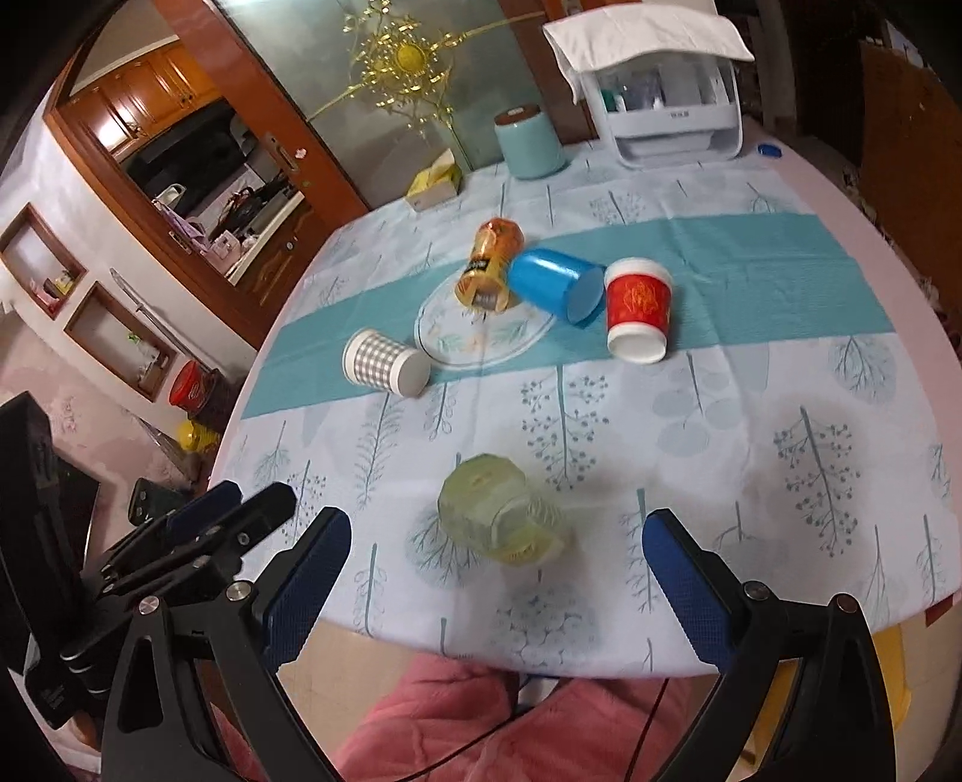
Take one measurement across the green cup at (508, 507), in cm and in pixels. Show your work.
True span ≈ 5.4 cm
Endpoints: (474, 553), (530, 479)
Span in the image = √((530 - 474)² + (553 - 479)²) = 93 px
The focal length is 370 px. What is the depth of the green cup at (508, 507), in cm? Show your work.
Depth = focal length · true span / span in the image = 370 · 5.4 / 93 = 21.5 cm
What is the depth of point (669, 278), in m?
0.322
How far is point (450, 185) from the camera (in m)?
0.681
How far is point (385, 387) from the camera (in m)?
0.417
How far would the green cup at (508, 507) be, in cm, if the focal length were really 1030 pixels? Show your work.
Depth = focal length · true span / span in the image = 1030 · 5.4 / 93 = 59.8 cm
